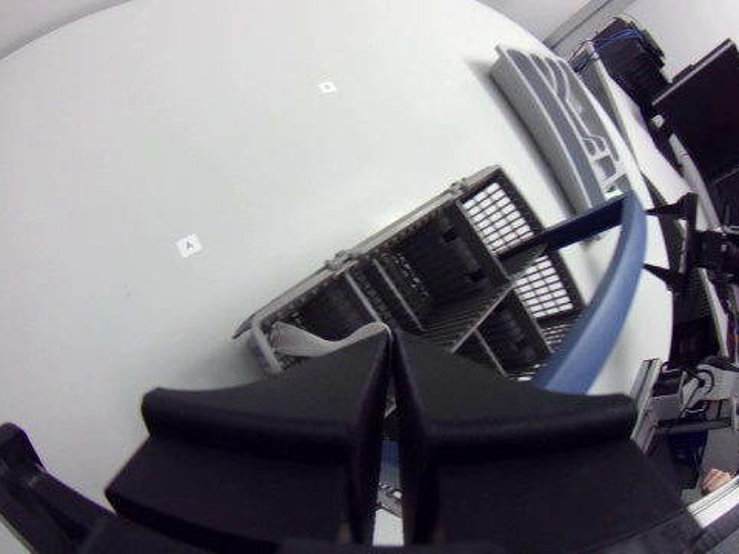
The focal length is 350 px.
Relative to the spot at x=436, y=323, how far back does the spot at x=631, y=163 sit? Spell it out.
eighteen inches
Which object, the spot at x=659, y=237 or the spot at x=142, y=243, has more distance to the camera?
the spot at x=659, y=237
In this image, is the spot at x=542, y=325 over 20 inches away from the camera? Answer yes or no.
no
I'd like to know which is nearer the camera: the spot at x=431, y=117 or the spot at x=618, y=280.
the spot at x=618, y=280
Say how far the spot at x=631, y=163 is from the spot at x=142, y=243. Spell it out.
forty-one inches
